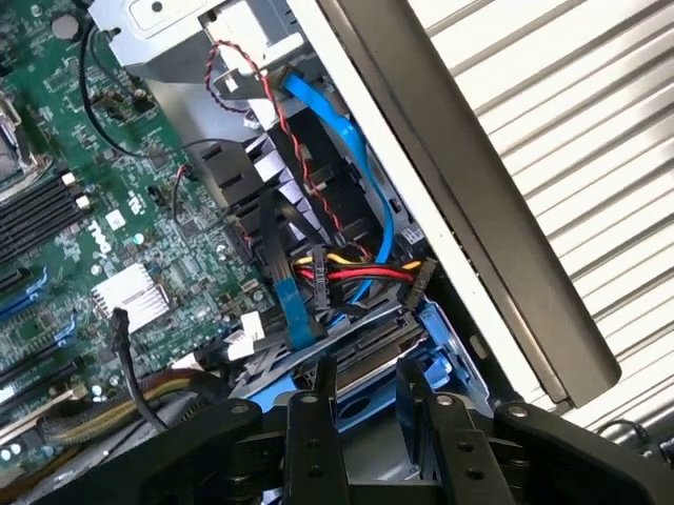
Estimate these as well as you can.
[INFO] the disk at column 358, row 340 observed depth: 19.9 cm
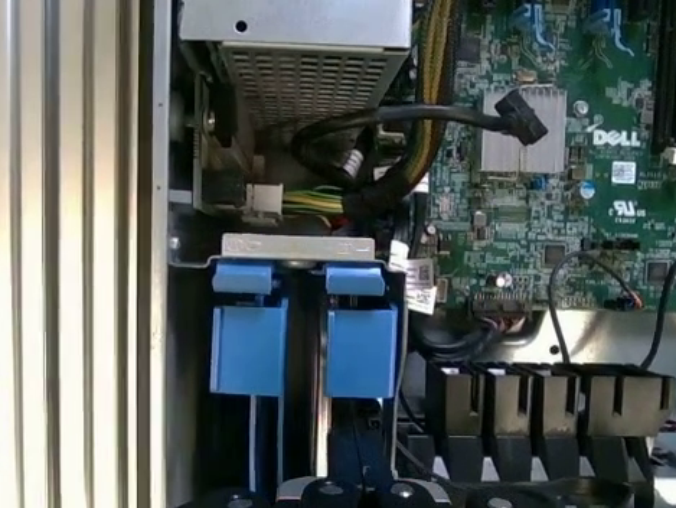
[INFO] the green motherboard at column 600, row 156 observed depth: 31.7 cm
